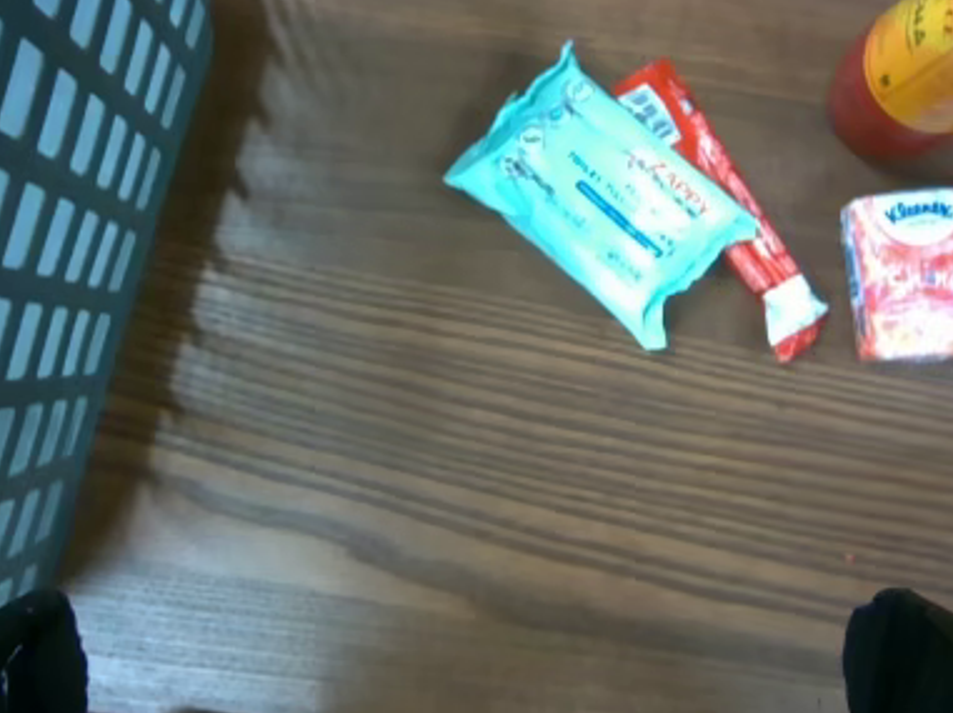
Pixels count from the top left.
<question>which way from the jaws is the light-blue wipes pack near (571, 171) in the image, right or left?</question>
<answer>right</answer>
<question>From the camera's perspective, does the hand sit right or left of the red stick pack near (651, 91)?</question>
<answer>left</answer>
